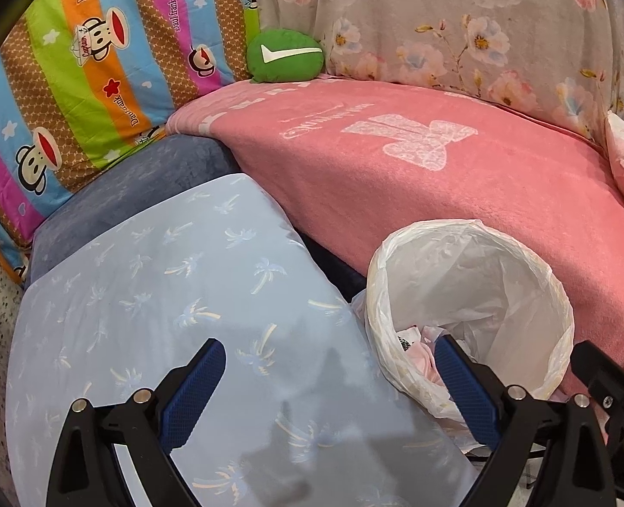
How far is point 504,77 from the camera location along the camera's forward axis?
0.536 meters

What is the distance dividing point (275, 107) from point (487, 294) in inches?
26.52

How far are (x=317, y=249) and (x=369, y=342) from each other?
1.280ft

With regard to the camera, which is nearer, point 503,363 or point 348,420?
point 348,420

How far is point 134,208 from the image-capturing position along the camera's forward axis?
1.848 feet

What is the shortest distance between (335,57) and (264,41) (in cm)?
33.2

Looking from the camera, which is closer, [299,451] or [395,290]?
[299,451]

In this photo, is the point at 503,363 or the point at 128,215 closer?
the point at 503,363

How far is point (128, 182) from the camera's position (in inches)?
24.18

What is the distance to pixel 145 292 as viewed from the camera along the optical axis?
298mm

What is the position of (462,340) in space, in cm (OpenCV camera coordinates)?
(26.3, 15.3, 39.3)

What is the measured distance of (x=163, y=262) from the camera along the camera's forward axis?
0.332 m

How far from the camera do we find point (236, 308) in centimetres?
26.8

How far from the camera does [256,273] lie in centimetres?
29.9

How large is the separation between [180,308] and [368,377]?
21.6cm

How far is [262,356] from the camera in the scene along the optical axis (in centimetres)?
22.7

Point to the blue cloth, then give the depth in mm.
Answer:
[186, 308], 273 mm

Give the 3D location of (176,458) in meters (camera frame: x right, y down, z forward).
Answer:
(-0.124, 0.176, 0.158)
